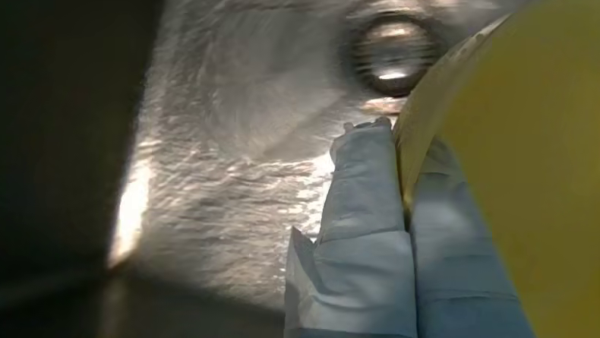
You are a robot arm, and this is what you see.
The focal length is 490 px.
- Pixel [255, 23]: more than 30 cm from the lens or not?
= Yes
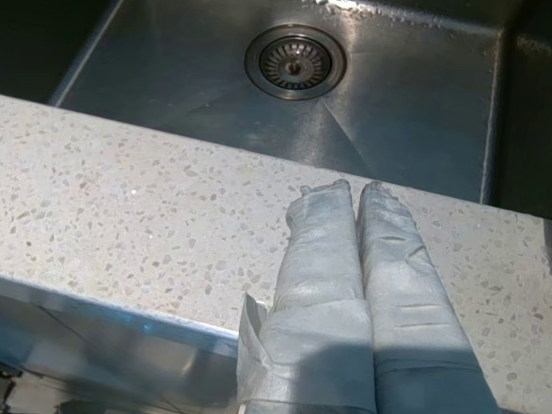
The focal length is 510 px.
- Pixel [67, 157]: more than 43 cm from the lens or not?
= No
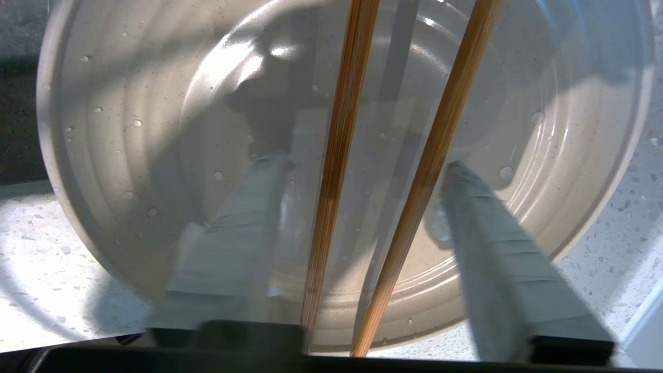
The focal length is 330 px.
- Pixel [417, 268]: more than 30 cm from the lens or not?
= No
